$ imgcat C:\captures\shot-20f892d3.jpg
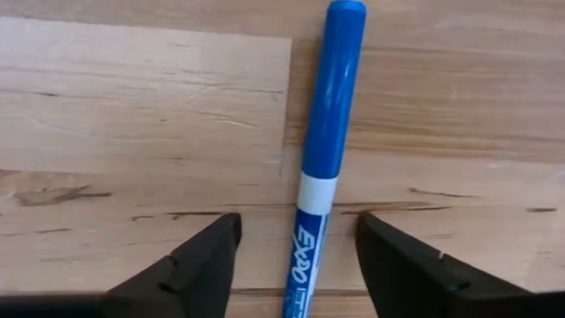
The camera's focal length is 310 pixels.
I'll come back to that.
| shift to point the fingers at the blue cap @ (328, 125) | Right 0.2 inches; up 1.6 inches |
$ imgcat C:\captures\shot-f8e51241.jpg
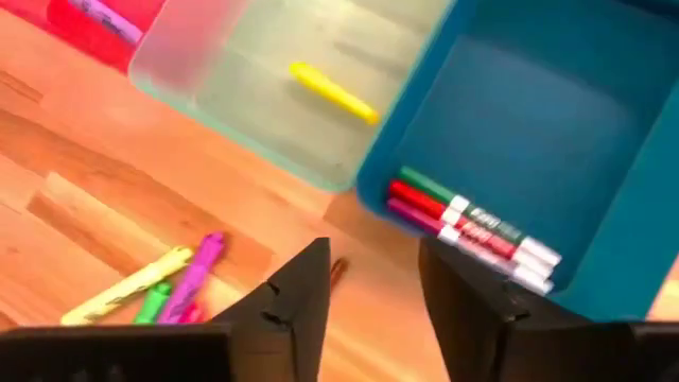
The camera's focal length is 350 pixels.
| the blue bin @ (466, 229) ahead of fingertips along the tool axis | 5.4 inches |
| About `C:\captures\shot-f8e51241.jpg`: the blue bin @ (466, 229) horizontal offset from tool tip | Right 3.1 inches |
